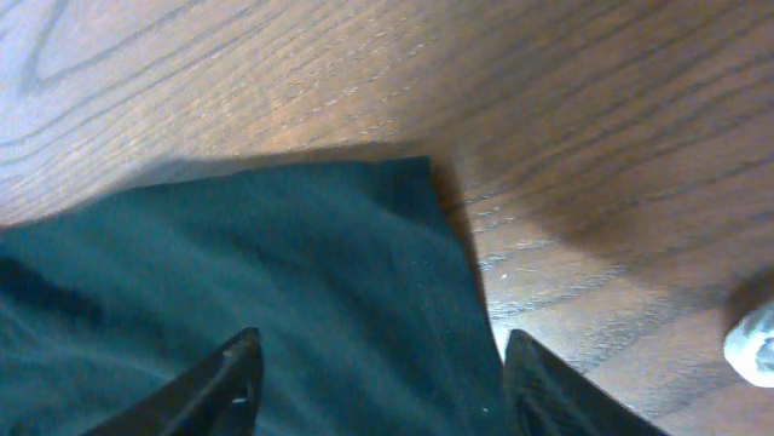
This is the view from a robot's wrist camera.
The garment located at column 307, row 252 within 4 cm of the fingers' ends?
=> no
